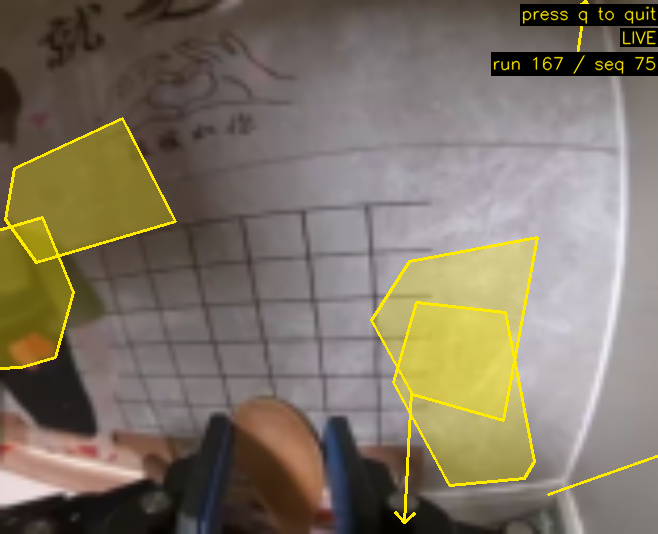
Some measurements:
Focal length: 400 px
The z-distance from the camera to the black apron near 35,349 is 32cm.
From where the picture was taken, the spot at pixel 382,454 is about 30cm away.
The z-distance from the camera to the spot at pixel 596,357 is 25cm.
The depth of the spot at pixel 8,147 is 25cm.
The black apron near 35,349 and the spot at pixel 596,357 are 52cm apart.
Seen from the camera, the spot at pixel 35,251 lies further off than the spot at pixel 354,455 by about 19cm.
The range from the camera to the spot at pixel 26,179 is 26cm.
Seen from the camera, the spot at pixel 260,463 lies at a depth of 11cm.
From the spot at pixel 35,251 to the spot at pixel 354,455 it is 34cm.
